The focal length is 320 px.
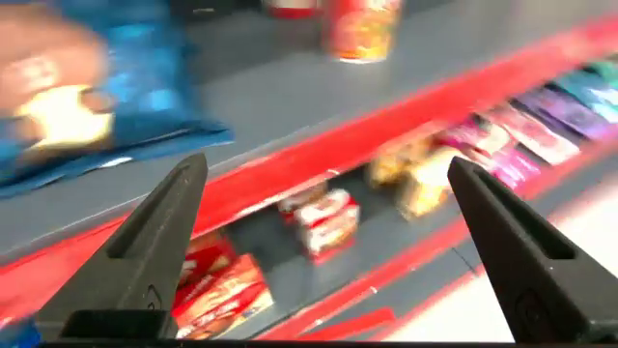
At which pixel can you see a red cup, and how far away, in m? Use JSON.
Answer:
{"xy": [362, 28], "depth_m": 0.318}

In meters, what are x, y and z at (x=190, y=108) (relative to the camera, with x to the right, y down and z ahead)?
(-0.097, -0.055, 0.260)

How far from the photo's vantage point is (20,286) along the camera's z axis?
223 mm

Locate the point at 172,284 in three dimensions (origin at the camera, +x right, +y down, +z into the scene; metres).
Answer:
(-0.039, 0.031, 0.089)

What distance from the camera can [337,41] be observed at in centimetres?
33.6

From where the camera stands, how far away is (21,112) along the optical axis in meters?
0.216

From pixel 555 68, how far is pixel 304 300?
1.742 ft

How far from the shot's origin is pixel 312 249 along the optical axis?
1.954ft

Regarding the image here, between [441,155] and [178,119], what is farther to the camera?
[441,155]

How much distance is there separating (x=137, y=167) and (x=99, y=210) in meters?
0.044

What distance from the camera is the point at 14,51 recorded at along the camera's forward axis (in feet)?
0.677

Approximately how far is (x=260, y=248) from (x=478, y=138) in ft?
2.021

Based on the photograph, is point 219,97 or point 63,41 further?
point 219,97

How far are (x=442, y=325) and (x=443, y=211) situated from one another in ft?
1.397

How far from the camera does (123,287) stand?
67 millimetres

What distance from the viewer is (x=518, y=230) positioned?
85 mm

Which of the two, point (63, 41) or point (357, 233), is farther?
point (357, 233)

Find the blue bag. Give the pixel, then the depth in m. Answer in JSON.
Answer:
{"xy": [87, 97], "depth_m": 0.225}

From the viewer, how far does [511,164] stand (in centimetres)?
78.4
